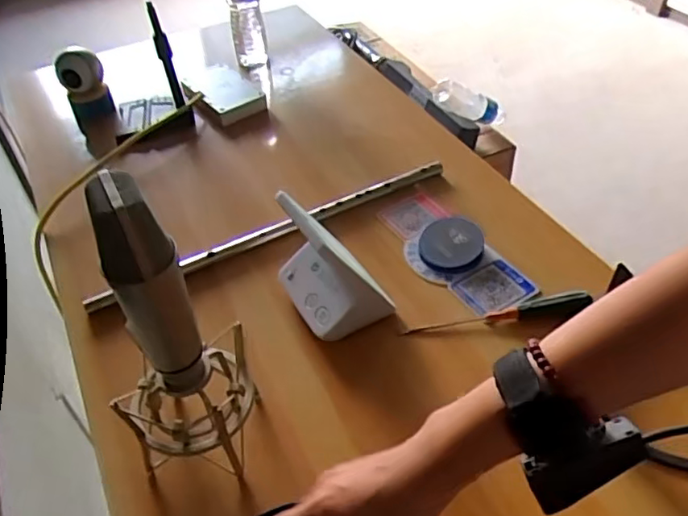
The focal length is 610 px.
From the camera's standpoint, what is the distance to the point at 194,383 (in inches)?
20.00

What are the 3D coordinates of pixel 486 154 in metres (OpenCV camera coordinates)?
(0.332, -0.240, 1.405)

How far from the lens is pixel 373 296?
2.081ft

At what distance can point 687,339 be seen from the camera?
0.29 meters

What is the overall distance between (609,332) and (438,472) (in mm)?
124

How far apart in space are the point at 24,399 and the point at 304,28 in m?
0.93

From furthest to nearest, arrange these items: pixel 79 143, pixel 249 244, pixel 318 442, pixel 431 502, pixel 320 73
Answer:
pixel 320 73, pixel 79 143, pixel 249 244, pixel 318 442, pixel 431 502

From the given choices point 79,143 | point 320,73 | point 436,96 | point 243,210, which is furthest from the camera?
point 436,96

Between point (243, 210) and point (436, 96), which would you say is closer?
point (243, 210)

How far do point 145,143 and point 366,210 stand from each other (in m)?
0.39

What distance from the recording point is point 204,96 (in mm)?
1002

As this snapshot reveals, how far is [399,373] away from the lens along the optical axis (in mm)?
645

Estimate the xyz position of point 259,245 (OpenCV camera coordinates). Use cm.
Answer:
(-10.6, -1.6, 76.3)

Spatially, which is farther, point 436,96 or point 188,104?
point 436,96

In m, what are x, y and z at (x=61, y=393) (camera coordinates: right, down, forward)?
(-0.471, 0.226, 1.010)

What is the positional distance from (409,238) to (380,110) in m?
0.35

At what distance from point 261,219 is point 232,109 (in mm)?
215

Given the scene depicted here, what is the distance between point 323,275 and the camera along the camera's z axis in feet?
2.20

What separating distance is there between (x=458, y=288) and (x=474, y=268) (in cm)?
3.5

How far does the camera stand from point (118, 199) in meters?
0.36

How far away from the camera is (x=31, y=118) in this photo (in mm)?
921

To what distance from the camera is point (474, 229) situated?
2.458ft

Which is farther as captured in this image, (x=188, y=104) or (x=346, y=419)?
(x=188, y=104)
